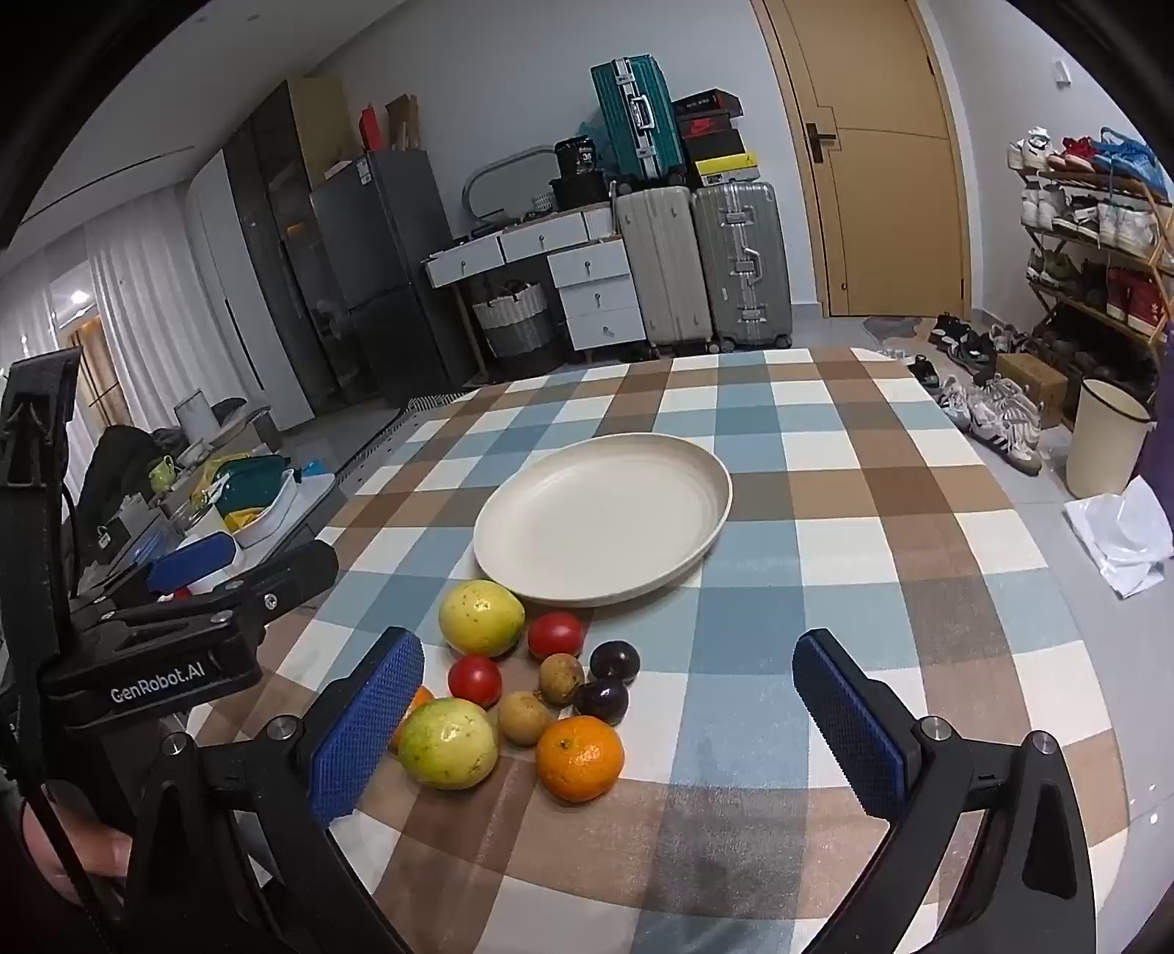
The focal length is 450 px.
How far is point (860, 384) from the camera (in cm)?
49.7
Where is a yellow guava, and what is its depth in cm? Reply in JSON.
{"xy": [481, 617], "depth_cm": 27.1}
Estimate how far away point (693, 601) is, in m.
0.299
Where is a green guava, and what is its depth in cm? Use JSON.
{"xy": [448, 743], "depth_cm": 19.5}
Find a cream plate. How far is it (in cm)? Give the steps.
Position in the image: (705, 478)
Edge pixels: (474, 558), (732, 485)
Span in the image = √((732 - 474)² + (558 - 485)²) = 268 px
True span ≈ 21.3 cm
Depth = focal length · true span / span in the image = 450 · 21.3 / 268 = 35.8 cm
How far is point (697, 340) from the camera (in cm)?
205.8
